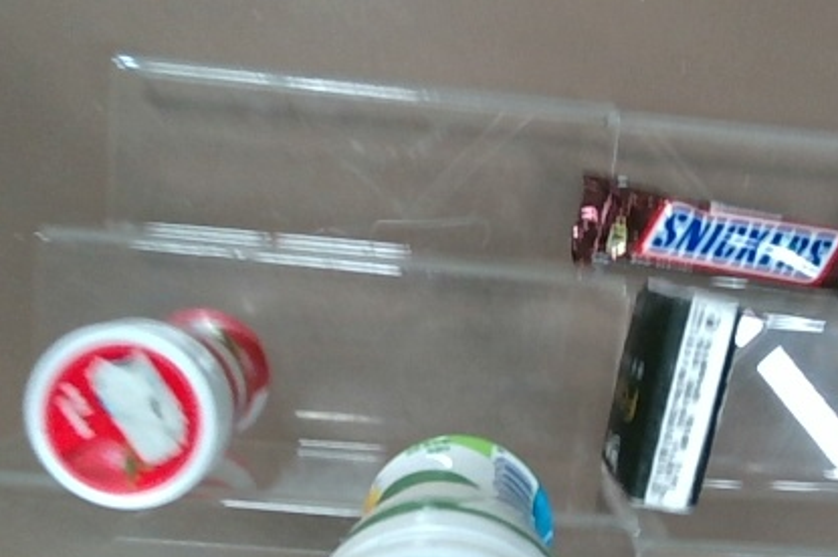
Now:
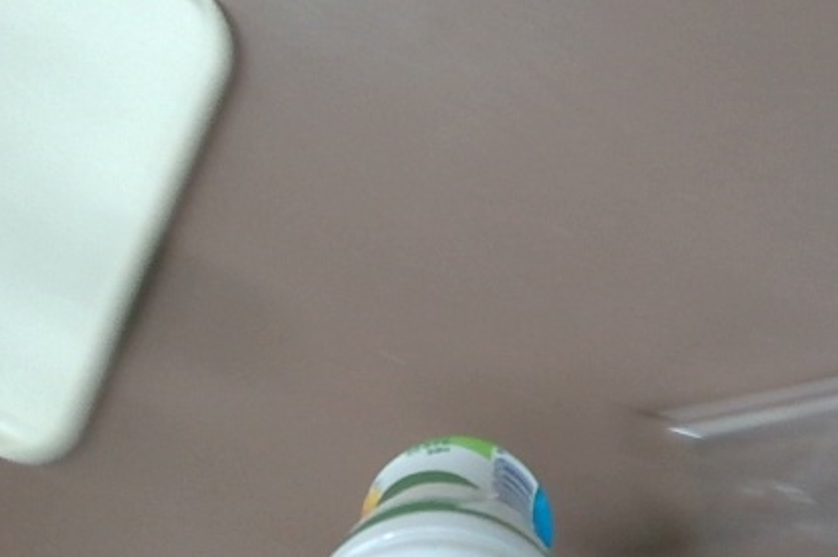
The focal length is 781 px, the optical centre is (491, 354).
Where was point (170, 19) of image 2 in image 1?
out of view
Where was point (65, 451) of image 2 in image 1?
out of view
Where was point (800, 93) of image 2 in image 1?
out of view
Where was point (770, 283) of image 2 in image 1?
out of view
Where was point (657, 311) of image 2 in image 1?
out of view
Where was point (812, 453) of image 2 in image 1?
[281, 155]
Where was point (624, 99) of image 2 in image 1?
out of view
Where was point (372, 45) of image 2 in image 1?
out of view
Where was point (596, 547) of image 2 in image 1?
[30, 193]
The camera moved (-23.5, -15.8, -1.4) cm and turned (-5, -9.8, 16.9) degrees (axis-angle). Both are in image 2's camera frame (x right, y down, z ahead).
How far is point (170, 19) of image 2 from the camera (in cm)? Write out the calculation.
Match in image 1: out of view, so can't triangulate
Depth ≈ 37.4 cm
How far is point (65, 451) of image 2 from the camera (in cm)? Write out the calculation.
Match in image 1: out of view, so can't triangulate
Depth ≈ 42.6 cm
